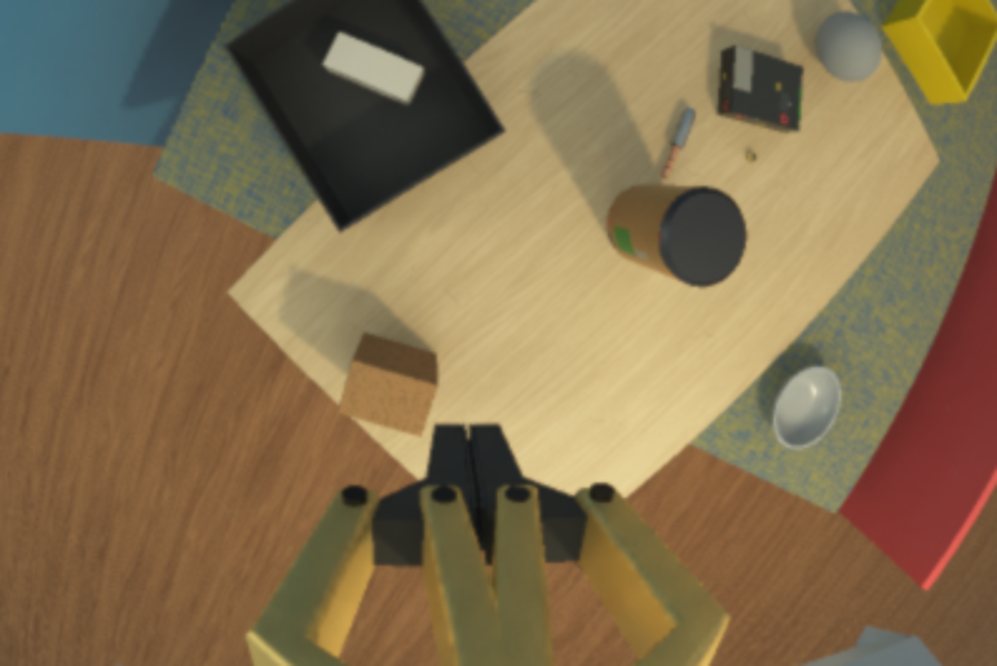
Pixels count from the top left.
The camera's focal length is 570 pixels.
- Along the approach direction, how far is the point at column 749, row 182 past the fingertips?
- Counting only the direction the gripper points, the point at column 749, row 182 is ahead of the jaw tips by 34 centimetres.
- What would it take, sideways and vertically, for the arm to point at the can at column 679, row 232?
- The end effector points straight at the can at column 679, row 232 after shifting 15 centimetres to the right and 2 centimetres up.
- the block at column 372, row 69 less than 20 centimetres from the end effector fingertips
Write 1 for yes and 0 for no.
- 0
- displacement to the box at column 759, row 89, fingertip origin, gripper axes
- The gripper-frame move from the fingertips to the box at column 759, row 89 is 27 centimetres to the right, 13 centimetres up and 32 centimetres forward.
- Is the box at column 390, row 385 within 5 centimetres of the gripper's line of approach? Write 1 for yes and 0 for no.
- 0
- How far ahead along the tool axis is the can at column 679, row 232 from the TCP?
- The gripper's remaining advance to be level with the can at column 679, row 232 is 22 centimetres.
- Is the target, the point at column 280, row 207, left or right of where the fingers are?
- From the hand's current position, the point at column 280, row 207 is to the left.
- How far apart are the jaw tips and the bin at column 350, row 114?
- Right now, the bin at column 350, row 114 is 36 centimetres from the gripper tips.
